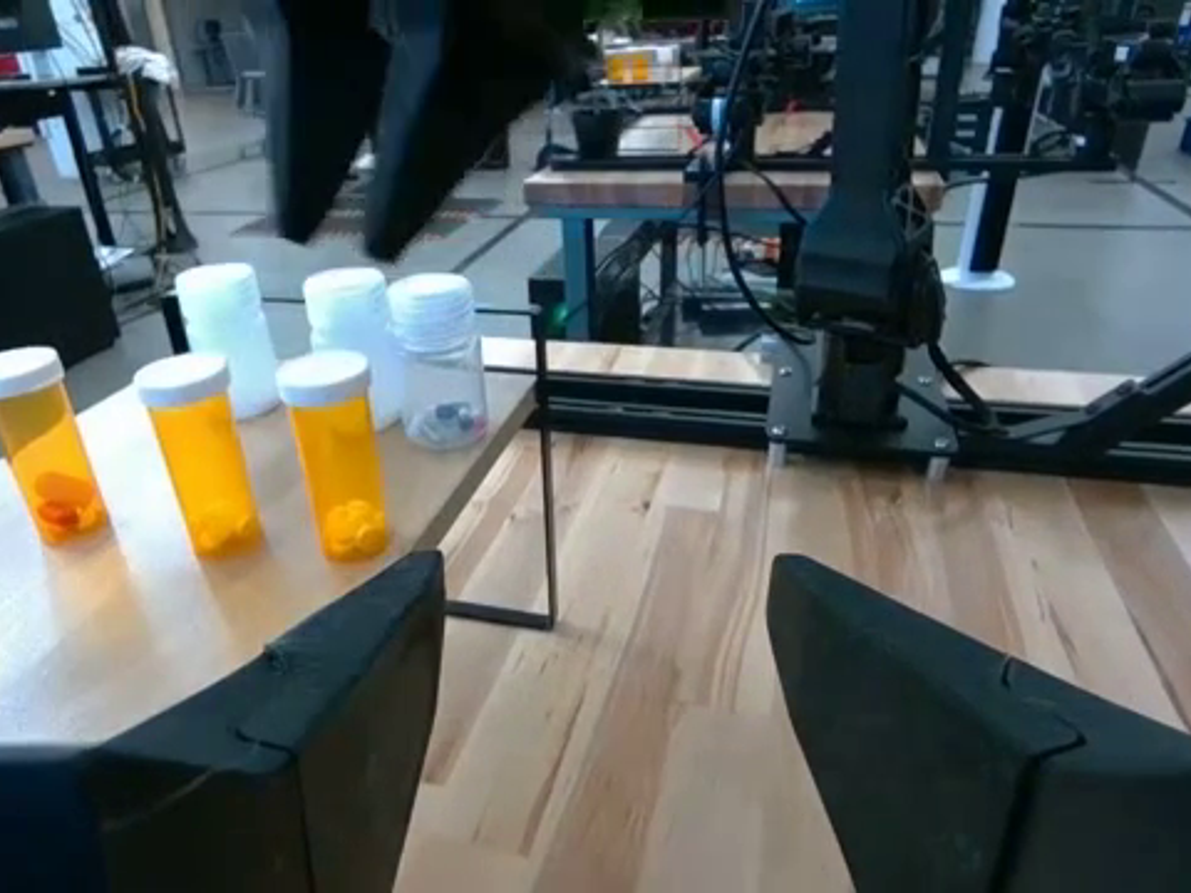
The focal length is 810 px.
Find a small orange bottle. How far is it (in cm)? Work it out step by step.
Location: (16, 375)
Endpoints: (5, 352), (67, 538)
Span in the image = √((67 − 5)² + (538 − 352)²) = 196 px
True span ≈ 6.4 cm
Distance = focal length × true span / span in the image = 810 × 6.4 / 196 = 26.4 cm
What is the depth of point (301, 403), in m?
0.225
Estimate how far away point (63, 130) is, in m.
3.791
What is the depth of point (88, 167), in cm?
373.1
